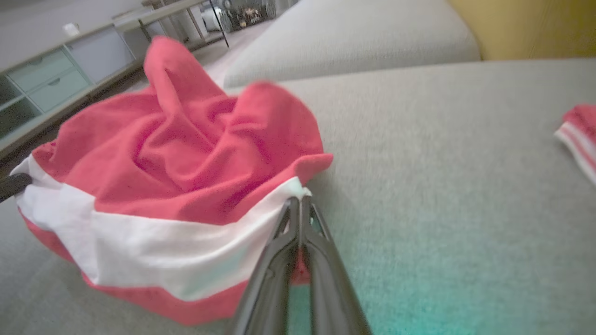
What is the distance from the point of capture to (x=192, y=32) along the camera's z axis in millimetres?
2759

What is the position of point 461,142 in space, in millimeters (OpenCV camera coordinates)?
(108, -30, 150)

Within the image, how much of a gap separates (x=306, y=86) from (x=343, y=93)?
0.201ft

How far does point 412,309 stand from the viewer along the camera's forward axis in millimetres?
96

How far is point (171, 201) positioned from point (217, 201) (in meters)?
0.022

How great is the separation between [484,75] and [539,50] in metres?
0.231

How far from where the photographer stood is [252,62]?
1.713 ft

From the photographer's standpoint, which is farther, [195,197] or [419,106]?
[419,106]

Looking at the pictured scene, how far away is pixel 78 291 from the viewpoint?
14.7 centimetres

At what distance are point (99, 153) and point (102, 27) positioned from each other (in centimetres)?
254.9

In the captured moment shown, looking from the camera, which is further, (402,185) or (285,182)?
(402,185)

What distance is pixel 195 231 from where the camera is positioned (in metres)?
0.105

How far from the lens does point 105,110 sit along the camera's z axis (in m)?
0.167

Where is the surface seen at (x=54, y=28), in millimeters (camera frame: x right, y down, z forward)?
(-1972, -1278, 1706)

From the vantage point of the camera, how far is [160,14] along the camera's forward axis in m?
1.606

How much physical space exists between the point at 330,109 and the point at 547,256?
0.595ft

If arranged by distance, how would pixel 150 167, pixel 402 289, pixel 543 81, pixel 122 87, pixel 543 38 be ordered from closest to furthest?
pixel 402 289, pixel 150 167, pixel 543 81, pixel 543 38, pixel 122 87

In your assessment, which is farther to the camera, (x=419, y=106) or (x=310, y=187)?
(x=419, y=106)

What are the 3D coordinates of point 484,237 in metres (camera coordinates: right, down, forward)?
(0.088, 0.024, 0.107)

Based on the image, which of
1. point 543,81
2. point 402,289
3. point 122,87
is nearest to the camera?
point 402,289

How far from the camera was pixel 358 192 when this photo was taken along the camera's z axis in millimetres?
141

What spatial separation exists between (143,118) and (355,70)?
1.317 feet

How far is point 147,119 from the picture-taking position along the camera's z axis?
0.469ft
